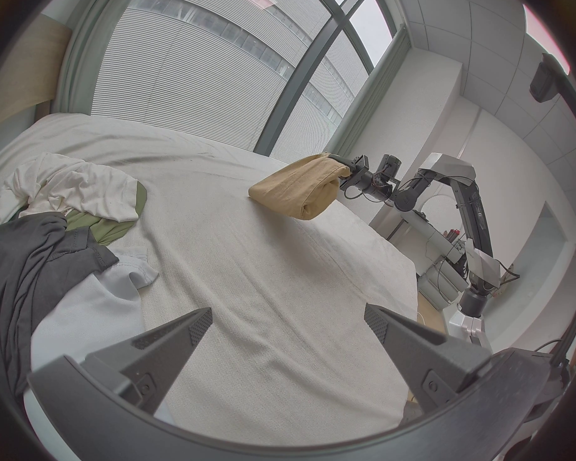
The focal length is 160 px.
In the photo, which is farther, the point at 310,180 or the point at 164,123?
the point at 164,123

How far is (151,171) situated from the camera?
0.323 m

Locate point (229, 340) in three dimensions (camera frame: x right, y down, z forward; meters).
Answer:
(-0.070, 0.133, 0.167)

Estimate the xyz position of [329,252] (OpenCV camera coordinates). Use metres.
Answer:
(0.121, 0.065, 0.467)

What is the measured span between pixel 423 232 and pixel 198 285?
2.644 meters

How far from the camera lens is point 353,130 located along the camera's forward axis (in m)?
1.692

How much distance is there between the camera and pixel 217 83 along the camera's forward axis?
800mm

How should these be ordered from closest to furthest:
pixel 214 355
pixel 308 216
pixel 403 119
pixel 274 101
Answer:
pixel 214 355 → pixel 308 216 → pixel 274 101 → pixel 403 119

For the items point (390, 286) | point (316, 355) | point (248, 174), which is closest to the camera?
point (316, 355)

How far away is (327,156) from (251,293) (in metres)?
0.364

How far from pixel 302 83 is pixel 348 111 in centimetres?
73.7

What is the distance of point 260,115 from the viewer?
46.65 inches

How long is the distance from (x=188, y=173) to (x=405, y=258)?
1.249m

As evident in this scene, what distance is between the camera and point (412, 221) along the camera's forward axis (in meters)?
1.962

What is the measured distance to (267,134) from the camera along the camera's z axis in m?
1.296

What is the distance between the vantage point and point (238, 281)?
24.6 cm

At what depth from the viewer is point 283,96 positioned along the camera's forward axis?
1.150 metres

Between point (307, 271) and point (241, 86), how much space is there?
1.335 meters

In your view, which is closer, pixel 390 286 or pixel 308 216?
pixel 308 216

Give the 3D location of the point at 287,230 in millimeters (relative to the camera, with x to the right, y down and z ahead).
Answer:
(-2, 0, 448)

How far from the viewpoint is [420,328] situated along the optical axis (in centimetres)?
5.3

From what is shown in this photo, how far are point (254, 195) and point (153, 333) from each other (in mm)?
449

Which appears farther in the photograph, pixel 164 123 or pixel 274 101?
pixel 274 101
